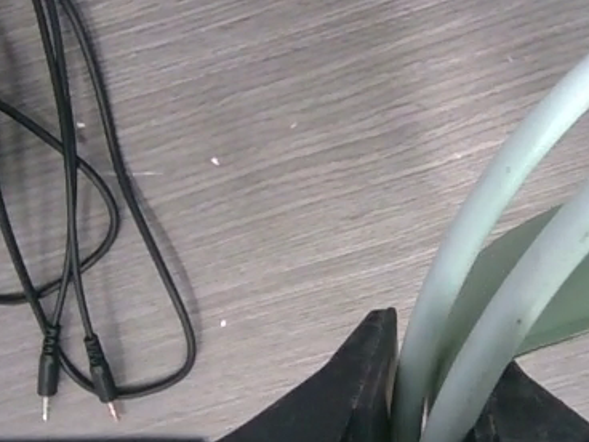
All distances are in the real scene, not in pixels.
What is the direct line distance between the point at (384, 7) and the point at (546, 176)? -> Approximately 0.096 m.
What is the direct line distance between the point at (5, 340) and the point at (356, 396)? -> Approximately 0.287 m.
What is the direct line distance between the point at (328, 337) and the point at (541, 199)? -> Approximately 0.113 m.
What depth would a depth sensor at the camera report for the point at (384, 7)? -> 0.276 m or so.
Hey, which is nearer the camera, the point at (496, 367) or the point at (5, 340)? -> The closer one is the point at (496, 367).
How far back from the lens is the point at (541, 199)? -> Its depth is about 0.284 m.
